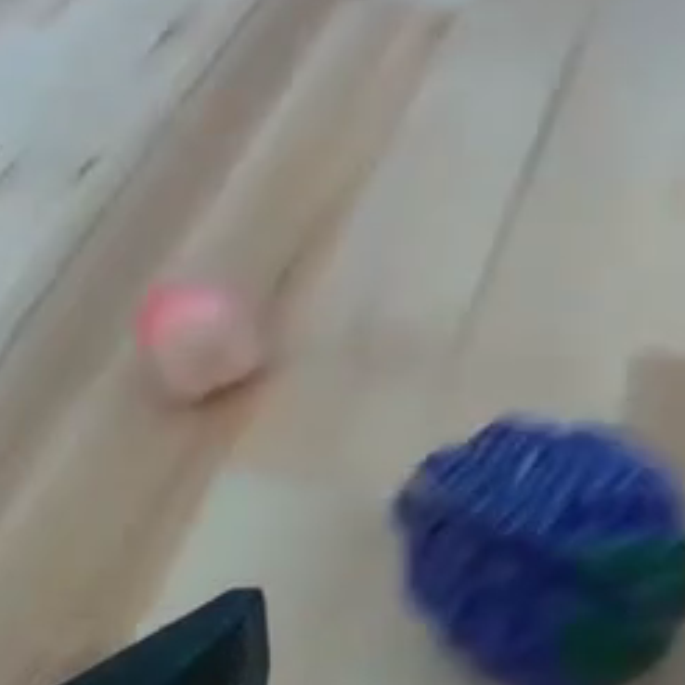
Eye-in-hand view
The pink fruit — how wide is it in reality in millimeters? A rough figure will do. Around 28 mm, I'd say.
width check, one of the grapes vs 30 mm: is it wider
True or false? true
Depth reading at the pink fruit in millimeters? A rough figure will do. I'd estimate 209 mm.
